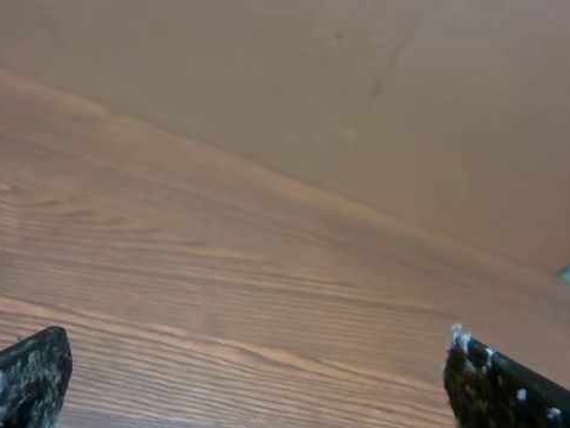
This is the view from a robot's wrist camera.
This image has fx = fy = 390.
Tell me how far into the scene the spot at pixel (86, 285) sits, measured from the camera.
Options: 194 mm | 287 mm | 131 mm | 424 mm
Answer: 287 mm
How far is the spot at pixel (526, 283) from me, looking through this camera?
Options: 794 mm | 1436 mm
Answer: 794 mm
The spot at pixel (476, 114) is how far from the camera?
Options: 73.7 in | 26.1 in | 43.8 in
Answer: 26.1 in
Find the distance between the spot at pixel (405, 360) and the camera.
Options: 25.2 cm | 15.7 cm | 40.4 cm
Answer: 40.4 cm
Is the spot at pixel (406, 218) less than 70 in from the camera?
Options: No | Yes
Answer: Yes
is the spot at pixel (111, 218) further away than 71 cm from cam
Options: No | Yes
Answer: No
